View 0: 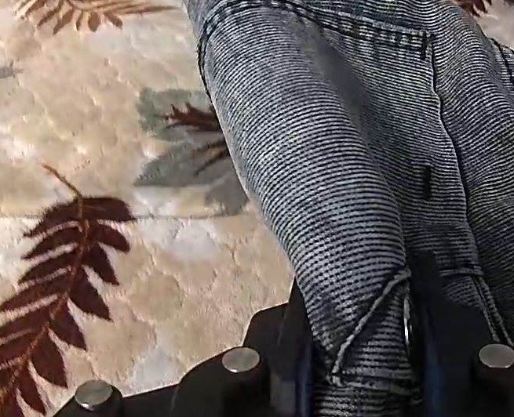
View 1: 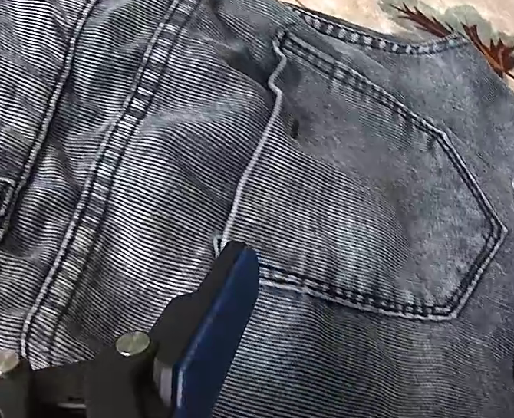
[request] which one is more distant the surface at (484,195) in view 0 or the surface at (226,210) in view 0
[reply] The surface at (226,210) in view 0.
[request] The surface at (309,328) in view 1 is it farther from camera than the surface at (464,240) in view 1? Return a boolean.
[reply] False
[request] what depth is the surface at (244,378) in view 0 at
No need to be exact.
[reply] 8 centimetres.
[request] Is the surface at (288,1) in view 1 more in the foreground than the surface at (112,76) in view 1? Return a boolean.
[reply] False
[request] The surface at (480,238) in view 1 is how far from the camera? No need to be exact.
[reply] 20 centimetres.
